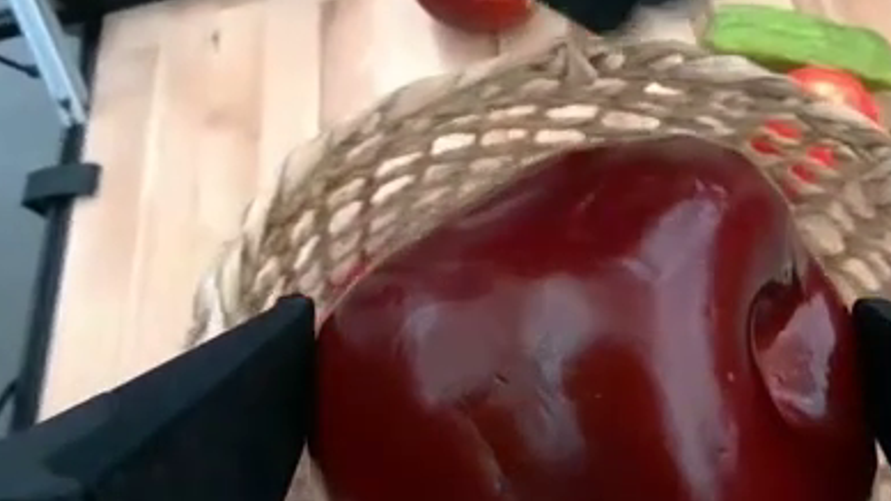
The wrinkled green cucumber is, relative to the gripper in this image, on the right.
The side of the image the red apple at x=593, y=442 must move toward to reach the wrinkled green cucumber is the right.
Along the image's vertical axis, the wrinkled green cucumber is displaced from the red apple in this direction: up.
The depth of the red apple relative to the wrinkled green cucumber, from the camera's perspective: closer.
